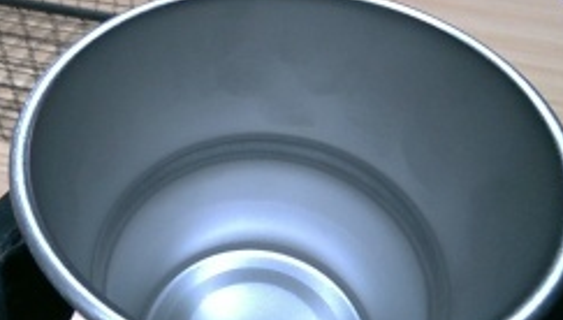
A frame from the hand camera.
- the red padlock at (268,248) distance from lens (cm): can't see any red padlock
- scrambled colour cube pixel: not in the image
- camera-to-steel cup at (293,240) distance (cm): 12.4
